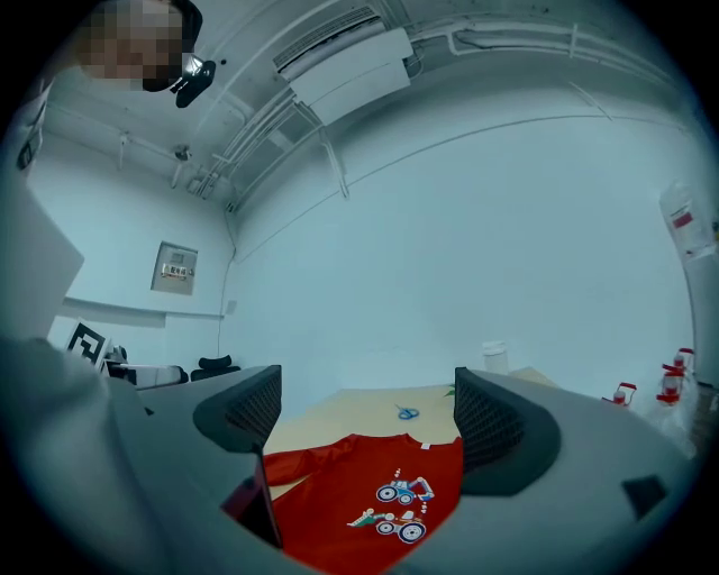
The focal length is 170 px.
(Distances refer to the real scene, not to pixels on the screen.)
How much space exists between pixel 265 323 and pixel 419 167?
5.471 ft

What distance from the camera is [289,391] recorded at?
1.128 m

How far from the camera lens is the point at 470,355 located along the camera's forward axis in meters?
0.659

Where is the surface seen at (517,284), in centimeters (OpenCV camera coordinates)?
(70.2, -1.2, 60.4)

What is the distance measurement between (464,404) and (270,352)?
5.048 ft

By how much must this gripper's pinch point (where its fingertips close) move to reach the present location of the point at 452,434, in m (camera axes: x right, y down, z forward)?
(0.248, 0.336, 0.226)

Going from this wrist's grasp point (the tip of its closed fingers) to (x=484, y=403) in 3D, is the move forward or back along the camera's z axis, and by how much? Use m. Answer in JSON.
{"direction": "back", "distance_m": 0.056}

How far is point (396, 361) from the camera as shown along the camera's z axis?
2.672 ft

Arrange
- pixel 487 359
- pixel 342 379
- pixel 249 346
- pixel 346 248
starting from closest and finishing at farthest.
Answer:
pixel 487 359
pixel 342 379
pixel 346 248
pixel 249 346

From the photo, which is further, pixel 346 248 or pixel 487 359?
pixel 346 248

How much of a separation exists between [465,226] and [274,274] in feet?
4.727

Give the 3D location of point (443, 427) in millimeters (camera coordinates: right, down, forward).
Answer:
(234, 400, 375)

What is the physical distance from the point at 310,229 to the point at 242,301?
1127 millimetres

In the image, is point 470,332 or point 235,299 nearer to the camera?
point 470,332

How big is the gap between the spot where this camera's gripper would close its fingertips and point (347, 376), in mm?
948

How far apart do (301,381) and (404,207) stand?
1333 millimetres

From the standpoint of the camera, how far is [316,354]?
1.052 meters

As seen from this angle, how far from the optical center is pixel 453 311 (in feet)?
2.386

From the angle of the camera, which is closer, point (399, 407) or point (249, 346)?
point (399, 407)

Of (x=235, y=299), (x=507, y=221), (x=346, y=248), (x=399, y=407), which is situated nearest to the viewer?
(x=399, y=407)

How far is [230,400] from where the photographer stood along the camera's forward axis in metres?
0.045

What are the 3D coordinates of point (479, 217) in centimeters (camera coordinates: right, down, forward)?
(59.6, -35.5, 72.0)

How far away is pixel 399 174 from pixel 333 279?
80.9 cm

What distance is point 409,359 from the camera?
0.785 metres

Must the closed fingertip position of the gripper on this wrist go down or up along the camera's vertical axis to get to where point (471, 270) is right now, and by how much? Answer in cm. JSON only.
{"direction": "up", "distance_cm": 13.4}

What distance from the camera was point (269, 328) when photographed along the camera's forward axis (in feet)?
4.326

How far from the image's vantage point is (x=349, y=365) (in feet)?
3.051
